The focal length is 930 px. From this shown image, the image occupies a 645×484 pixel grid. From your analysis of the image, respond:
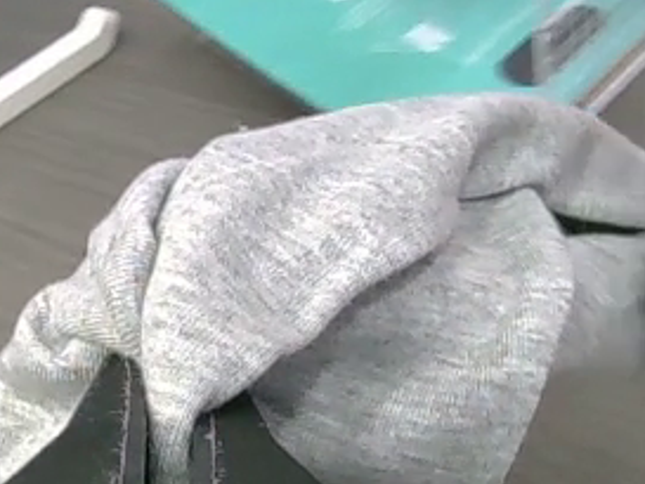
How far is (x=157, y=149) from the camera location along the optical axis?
614 mm

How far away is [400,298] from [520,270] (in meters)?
0.022

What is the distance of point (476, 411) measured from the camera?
0.477ft

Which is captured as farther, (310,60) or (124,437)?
(310,60)

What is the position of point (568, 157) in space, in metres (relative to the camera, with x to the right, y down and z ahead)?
(0.045, -0.016, 0.180)

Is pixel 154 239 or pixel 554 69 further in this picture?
pixel 554 69

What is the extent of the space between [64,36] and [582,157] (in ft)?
2.138

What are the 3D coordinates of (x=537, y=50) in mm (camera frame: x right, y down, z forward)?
(122, -110, 558)

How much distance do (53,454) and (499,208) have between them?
10.0 centimetres

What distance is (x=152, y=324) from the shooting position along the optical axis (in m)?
0.135

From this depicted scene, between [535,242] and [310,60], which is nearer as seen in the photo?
[535,242]

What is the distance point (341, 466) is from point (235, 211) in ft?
0.142

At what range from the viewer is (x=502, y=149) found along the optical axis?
0.569 feet

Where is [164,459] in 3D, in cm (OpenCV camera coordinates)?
(-2.0, 2.7, 11.4)

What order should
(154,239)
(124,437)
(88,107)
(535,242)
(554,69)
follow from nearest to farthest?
(124,437), (154,239), (535,242), (554,69), (88,107)

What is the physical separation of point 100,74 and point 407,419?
60.6 cm

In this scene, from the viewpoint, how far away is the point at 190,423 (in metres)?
0.124

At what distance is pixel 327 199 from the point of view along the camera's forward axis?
0.495 ft

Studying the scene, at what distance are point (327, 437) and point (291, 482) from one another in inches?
2.04

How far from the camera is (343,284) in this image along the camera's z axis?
0.143 meters

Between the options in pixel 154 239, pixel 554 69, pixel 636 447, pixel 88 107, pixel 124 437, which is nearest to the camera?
pixel 124 437

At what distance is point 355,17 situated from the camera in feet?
1.896

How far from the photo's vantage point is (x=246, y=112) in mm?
622
